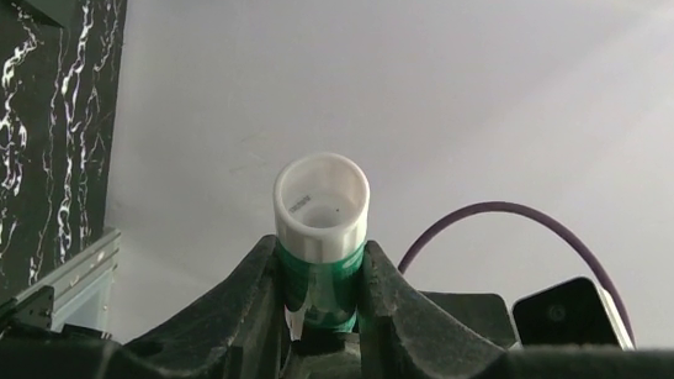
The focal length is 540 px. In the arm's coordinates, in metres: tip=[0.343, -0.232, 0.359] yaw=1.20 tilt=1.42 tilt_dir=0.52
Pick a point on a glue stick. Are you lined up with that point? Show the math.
Glue stick: at (320, 215)
Spot straight below the gripper: left of the picture
Error right in the picture ~ 0.009 m
Error up in the picture ~ 0.030 m
Picture right, in the arm's axes = (cos(yaw), sin(yaw)) = (cos(1.20), sin(1.20)) = (0.362, 0.932)
Picture up, in the arm's axes = (-sin(yaw), cos(yaw)) = (-0.932, 0.362)
Move = error right * picture right + error up * picture up = 0.009 * (0.362, 0.932) + 0.030 * (-0.932, 0.362) = (-0.025, 0.019) m
New position = tip + move = (0.343, -0.232) + (-0.025, 0.019) = (0.318, -0.213) m
Length of the move = sqrt((-0.025)**2 + 0.019**2) = 0.031 m
Lined up (within 0.02 m)? 0.031 >= 0.02, so no
